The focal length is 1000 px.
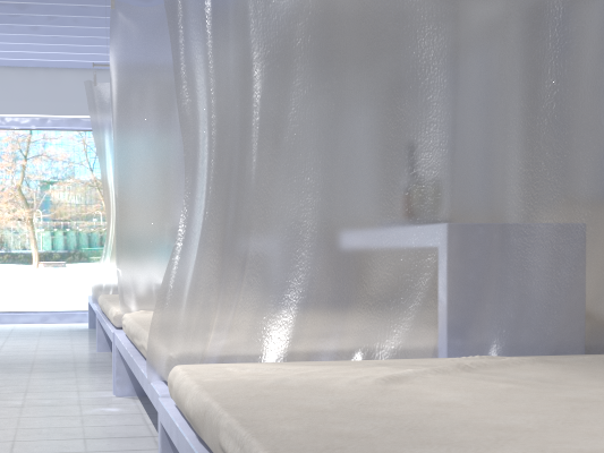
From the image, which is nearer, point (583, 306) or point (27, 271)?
point (583, 306)

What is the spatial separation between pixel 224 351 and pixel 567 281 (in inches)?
38.0

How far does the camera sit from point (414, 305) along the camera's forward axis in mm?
2700

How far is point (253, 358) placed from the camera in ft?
8.54

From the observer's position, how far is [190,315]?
256cm

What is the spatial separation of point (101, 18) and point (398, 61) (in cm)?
563

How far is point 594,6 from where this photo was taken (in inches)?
112

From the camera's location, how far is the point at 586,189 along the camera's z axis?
9.25 ft

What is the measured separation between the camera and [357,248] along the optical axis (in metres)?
2.69

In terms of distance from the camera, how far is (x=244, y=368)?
7.43 ft

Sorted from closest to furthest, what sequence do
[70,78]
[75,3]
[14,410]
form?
[14,410]
[75,3]
[70,78]

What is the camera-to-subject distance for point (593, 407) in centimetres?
174

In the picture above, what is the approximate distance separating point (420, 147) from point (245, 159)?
473 mm

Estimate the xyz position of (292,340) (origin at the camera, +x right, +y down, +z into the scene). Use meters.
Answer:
(-0.02, 0.29, 2.59)

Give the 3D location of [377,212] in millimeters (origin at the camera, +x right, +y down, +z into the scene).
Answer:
(202, -37, 2721)

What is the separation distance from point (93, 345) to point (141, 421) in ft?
11.2

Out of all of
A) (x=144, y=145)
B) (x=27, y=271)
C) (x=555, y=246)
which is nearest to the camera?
(x=555, y=246)

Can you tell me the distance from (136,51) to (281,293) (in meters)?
2.45

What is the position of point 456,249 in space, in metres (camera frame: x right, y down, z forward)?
(0.41, 0.06, 2.70)

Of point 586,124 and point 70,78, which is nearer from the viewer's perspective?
point 586,124

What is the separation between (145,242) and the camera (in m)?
4.75

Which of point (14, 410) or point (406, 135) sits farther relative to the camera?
point (14, 410)

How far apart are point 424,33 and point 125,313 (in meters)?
2.43
